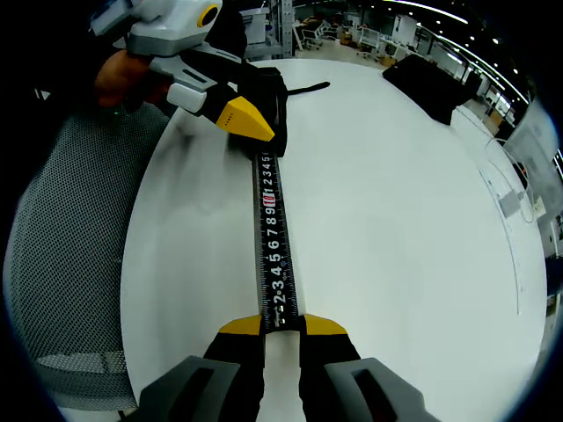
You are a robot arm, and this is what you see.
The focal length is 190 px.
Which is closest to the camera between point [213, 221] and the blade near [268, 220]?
the blade near [268, 220]
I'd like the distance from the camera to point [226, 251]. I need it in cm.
roughly 14.7 cm
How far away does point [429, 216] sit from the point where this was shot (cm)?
roughly 15.8 cm
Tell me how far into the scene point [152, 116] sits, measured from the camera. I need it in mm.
roughly 223 mm
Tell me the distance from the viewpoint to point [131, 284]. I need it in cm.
roughly 13.2 cm
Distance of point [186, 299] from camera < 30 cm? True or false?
true
